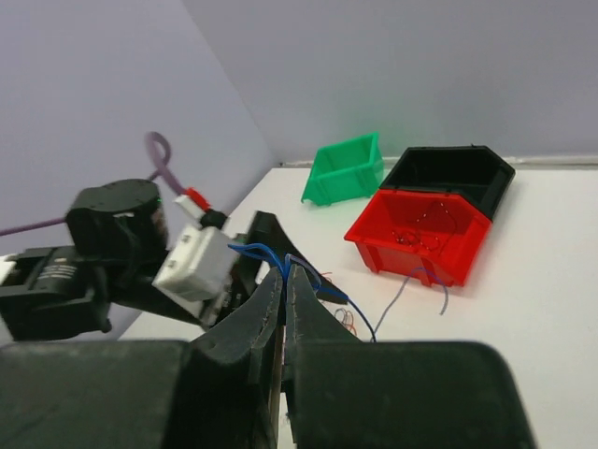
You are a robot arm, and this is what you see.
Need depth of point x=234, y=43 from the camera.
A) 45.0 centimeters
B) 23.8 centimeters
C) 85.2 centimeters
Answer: C) 85.2 centimeters
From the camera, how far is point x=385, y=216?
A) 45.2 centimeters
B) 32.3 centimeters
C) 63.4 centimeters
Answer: C) 63.4 centimeters
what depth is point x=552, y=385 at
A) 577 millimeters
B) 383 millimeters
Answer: B) 383 millimeters
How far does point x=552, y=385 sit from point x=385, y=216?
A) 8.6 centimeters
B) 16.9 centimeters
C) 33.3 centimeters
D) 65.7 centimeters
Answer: C) 33.3 centimeters
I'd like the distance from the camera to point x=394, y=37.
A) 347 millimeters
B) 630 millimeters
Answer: B) 630 millimeters
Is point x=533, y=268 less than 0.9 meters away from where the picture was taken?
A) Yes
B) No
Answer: A) Yes
